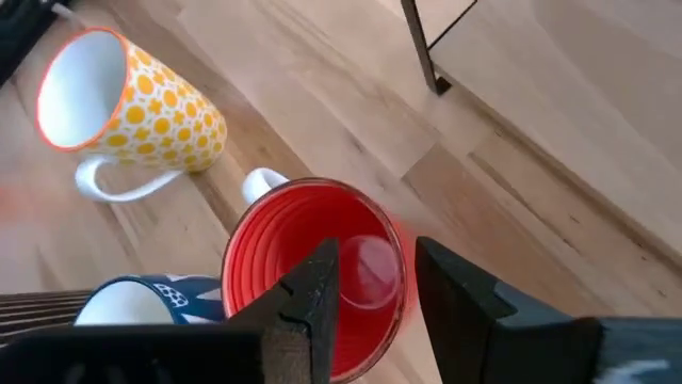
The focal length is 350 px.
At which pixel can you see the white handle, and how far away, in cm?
(260, 181), 19.1 cm

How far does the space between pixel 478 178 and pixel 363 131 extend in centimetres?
9.1

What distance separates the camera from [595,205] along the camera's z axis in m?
0.21

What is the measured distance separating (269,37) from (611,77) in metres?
0.26

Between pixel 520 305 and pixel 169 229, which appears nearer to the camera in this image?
pixel 520 305

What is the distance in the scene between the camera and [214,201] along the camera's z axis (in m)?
0.30

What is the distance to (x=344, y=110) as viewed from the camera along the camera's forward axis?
0.28 m

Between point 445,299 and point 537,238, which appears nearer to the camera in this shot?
point 445,299

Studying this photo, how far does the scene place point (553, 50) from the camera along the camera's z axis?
0.614 ft

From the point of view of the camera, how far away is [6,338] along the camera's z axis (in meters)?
0.24

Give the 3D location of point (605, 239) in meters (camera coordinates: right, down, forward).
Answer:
(0.152, 0.027, 0.201)

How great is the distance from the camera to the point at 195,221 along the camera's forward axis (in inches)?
12.07

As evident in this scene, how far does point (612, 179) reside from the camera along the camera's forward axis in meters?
0.17

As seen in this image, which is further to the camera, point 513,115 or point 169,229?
point 169,229

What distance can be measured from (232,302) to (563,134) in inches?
7.33

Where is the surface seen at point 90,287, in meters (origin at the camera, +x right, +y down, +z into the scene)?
(-0.253, 0.093, 0.336)

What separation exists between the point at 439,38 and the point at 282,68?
0.481ft

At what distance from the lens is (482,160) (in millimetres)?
233
